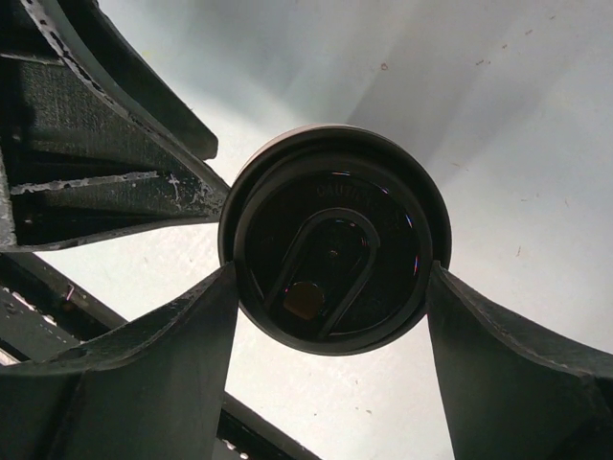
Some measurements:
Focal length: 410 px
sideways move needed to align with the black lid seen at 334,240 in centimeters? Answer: 0.1 right
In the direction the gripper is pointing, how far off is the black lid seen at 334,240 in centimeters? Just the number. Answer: 0.7
